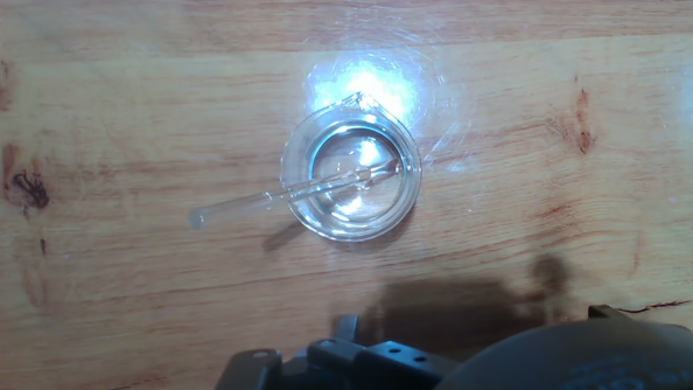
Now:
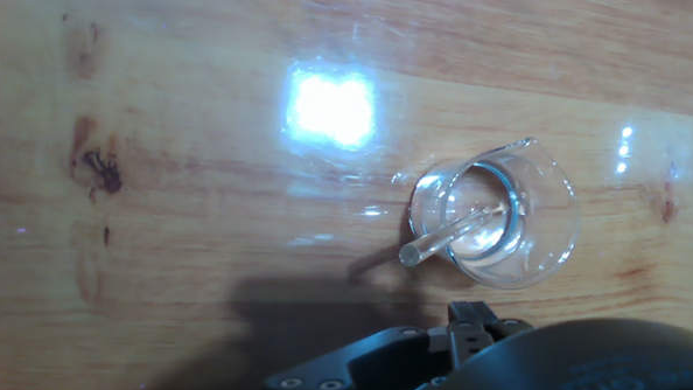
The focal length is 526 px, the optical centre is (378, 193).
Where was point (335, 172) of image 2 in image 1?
[234, 157]
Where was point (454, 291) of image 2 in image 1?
[369, 254]
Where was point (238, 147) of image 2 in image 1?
[142, 149]
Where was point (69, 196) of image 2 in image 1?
[8, 216]
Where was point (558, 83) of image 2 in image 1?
[443, 32]
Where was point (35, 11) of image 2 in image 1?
out of view
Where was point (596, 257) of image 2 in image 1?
[512, 201]
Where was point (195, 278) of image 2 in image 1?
[124, 274]
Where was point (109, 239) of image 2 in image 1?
[45, 249]
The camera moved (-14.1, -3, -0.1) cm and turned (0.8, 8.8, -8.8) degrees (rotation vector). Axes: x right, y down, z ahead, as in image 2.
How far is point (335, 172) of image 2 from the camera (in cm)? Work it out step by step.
Same point in image 1: (234, 157)
Lens distortion: small
Corrected for the turn = (234, 157) rotated by (-0.8, -8.8, 8.8) degrees = (150, 133)
Parallax in x = 150 − 335 = -185 px
Pixels from centre = 150 − 378 = -228 px
Depth = (focal length × move right − pixels from centre × move ahead) ÷ parallax = (526 × (-14.1) − (-228) × (-0.1)) ÷ (-185) = (-7416.6 − 22.8) ÷ (-185) = -7439.4 ÷ (-185) = 40.2 cm
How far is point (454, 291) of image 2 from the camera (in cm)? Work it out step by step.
Same point in image 1: (369, 254)
Lens distortion: small
Corrected for the turn = (369, 254) rotated by (-0.8, -8.8, 8.8) degrees = (278, 254)
Parallax in x = 278 − 454 = -176 px
Pixels from centre = 278 − 378 = -100 px
Depth = (focal length × move right − pixels from centre × move ahead) ÷ parallax = (526 × (-14.1) − (-100) × (-0.1)) ÷ (-176) = (-7416.6 − 10) ÷ (-176) = -7426.6 ÷ (-176) = 42.2 cm
